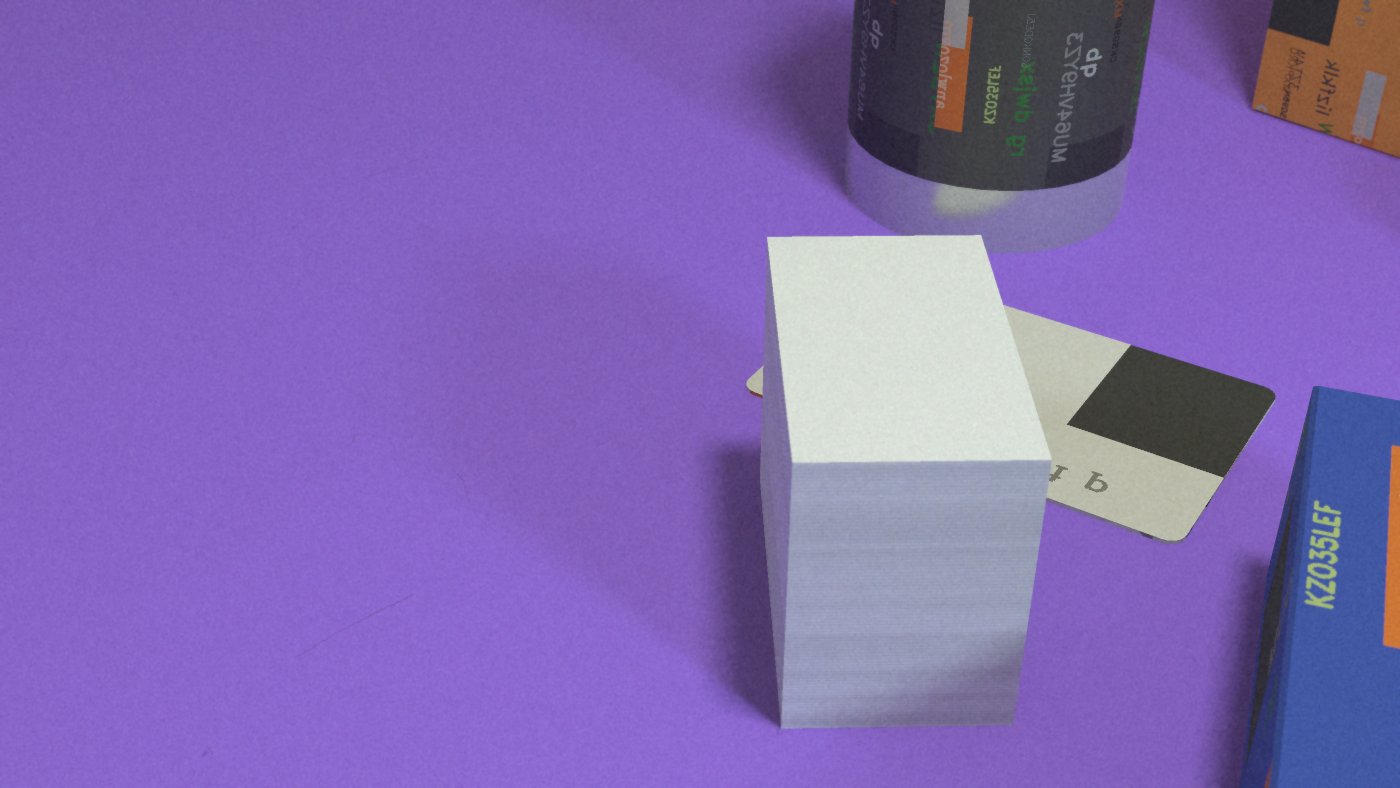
(1) How far back from the lens is point (589, 329) in millimeters?
Solution: 348mm.
(2) How far back from the lens is point (1350, 189) in millimeters?
Solution: 398mm.
(3) How far back from the lens is point (897, 419) in millimeters?
Solution: 238mm.
(4) How far back from the lens is the block @ (896, 483) in millimeters?
Solution: 233mm.
(5) How far back from the lens is point (1196, 386) in millimeters?
Solution: 331mm.
